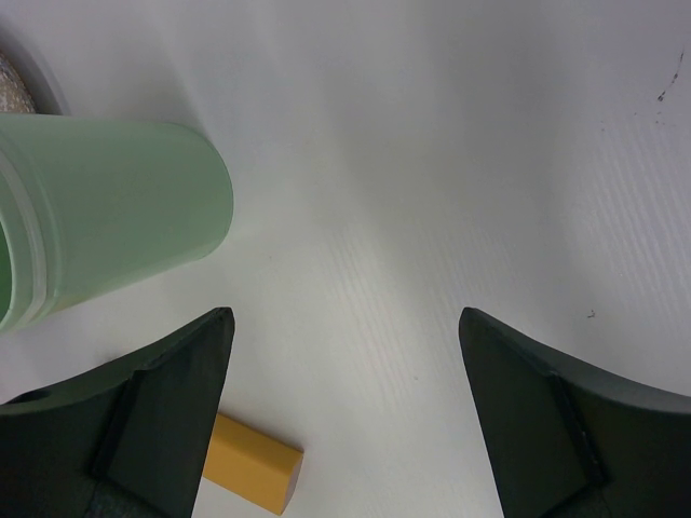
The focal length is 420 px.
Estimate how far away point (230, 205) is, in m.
0.302
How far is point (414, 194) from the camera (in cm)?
26.3
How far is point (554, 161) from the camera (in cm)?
23.3
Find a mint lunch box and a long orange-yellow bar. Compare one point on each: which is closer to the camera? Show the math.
Mint lunch box: pixel (108, 216), depth: about 20.8 cm
Long orange-yellow bar: pixel (253, 464), depth: about 32.9 cm
Depths: 20.8 < 32.9
Closer to the camera: mint lunch box
